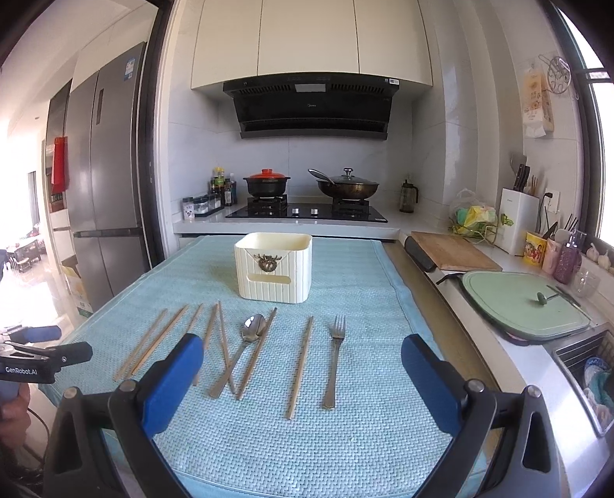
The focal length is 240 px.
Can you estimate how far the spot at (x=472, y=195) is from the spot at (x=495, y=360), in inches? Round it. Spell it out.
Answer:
Thirty-four inches.
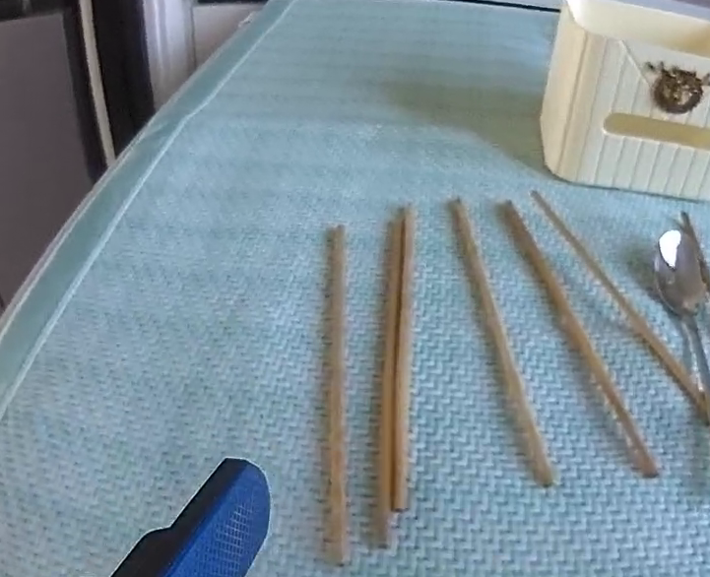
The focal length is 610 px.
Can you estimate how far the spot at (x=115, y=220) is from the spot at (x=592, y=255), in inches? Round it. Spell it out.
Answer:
Thirteen inches.
